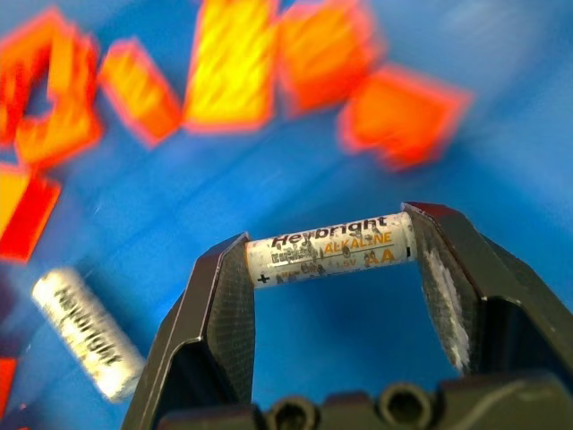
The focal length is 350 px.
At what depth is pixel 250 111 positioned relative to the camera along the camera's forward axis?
134 millimetres

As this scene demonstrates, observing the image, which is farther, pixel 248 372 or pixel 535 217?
pixel 535 217

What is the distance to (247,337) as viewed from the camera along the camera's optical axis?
3.29 inches

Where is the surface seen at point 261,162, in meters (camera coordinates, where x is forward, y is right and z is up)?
(0.139, -0.008, 0.021)

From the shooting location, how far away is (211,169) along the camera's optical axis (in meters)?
0.143

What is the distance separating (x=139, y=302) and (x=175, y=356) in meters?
0.081

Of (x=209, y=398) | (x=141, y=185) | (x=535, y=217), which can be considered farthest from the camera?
(x=141, y=185)

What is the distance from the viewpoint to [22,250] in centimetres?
14.4

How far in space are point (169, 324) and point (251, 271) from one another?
33mm

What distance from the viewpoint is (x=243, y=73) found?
13.8cm

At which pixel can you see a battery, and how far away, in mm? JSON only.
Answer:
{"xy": [330, 250], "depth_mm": 96}

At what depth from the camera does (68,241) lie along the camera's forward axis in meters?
0.146

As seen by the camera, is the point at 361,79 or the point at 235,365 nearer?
the point at 235,365

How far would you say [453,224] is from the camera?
0.077 meters

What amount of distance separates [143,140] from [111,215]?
0.035m

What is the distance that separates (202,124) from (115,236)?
58 mm

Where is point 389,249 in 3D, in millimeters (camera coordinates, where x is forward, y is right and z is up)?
(94, 29, -9)

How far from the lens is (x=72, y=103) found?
6.24 inches
